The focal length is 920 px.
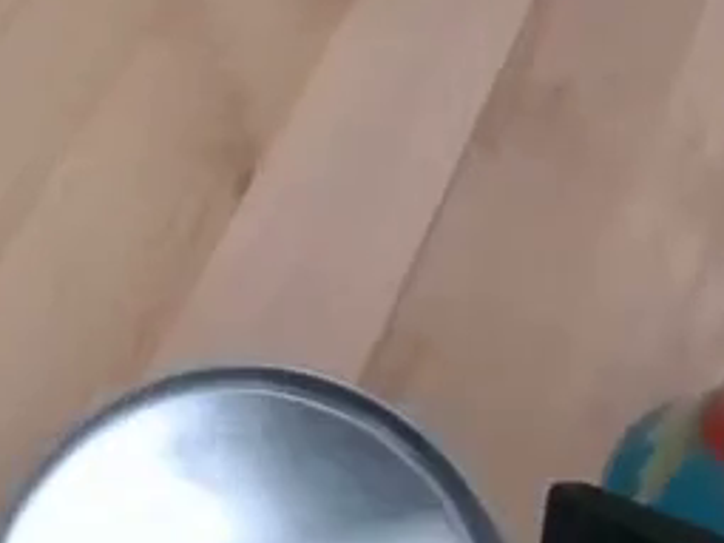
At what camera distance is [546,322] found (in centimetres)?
24.6

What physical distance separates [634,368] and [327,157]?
9.3cm

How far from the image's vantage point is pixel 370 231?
0.805 feet

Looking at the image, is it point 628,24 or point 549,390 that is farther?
point 628,24

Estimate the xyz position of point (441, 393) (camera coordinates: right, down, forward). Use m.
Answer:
(0.018, 0.030, 0.231)

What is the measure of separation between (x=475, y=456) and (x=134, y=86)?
130 millimetres

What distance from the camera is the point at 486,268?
0.814 ft

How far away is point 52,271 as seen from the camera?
0.724ft

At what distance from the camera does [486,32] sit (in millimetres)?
281

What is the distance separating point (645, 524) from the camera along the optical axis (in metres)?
0.10

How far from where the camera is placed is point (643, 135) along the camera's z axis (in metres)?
0.28

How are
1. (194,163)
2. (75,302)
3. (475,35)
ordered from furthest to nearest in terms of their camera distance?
(475,35) > (194,163) > (75,302)

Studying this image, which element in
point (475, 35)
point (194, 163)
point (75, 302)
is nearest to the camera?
point (75, 302)

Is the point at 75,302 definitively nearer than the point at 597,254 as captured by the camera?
Yes

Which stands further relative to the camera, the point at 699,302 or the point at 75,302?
the point at 699,302

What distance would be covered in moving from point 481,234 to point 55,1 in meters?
0.13

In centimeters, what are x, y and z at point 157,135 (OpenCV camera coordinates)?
(-5.4, -3.6, 24.3)

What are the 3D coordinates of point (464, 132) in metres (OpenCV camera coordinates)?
(0.026, -0.037, 0.265)

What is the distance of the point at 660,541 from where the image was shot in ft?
0.31

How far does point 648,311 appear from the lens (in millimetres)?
254

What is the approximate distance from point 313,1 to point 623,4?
0.09 meters

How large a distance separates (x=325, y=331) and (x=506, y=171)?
0.07 metres

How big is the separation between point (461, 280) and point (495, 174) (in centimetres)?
3.3
